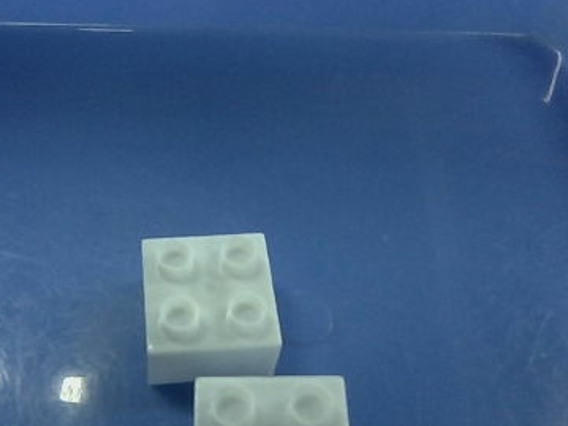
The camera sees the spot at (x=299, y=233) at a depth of 21.7 cm.
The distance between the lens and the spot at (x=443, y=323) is 20.6 cm.
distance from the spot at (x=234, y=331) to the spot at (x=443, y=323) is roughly 6.4 cm
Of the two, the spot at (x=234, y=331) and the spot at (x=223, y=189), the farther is the spot at (x=223, y=189).
